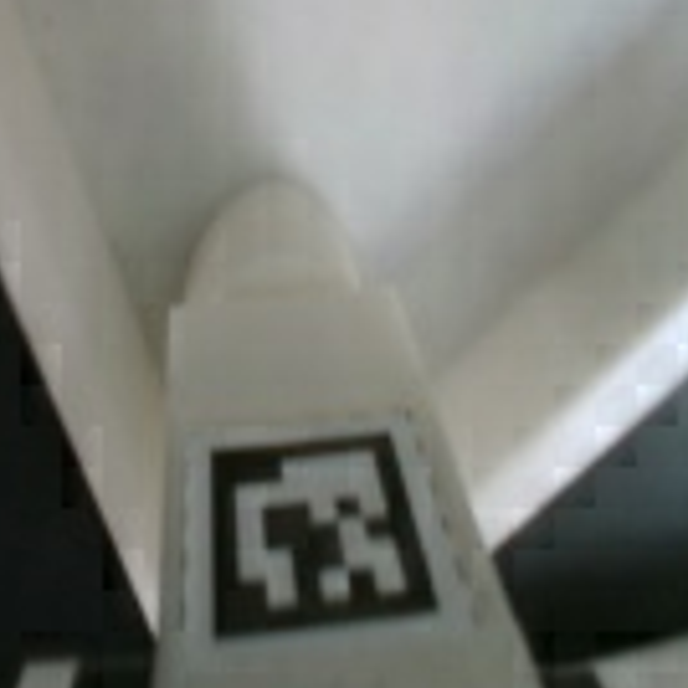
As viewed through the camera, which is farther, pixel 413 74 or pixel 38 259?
pixel 413 74

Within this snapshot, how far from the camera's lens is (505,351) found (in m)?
0.142

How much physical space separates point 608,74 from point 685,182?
0.017 metres

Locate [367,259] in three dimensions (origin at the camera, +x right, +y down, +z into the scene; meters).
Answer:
(0.004, -0.008, 0.140)

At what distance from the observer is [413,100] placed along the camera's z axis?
0.441 feet

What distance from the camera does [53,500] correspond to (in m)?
0.144

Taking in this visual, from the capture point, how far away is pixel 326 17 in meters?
0.130

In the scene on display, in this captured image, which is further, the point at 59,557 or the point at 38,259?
the point at 59,557

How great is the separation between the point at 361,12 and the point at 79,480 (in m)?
0.068

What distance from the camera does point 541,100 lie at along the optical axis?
5.39 inches

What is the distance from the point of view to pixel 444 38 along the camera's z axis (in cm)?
13.3

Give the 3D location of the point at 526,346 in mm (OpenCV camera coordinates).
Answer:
(31, 0, 140)

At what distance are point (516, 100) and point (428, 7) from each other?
1.7 cm

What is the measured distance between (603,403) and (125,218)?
78 millimetres

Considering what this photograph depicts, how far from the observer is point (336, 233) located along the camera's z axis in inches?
5.32

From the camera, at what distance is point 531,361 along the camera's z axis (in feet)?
0.454

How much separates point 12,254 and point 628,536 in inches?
4.53

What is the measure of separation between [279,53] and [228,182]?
0.048 feet

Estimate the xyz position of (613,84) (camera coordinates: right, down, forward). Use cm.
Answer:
(4.4, -2.4, 13.8)

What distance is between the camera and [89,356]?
118 mm
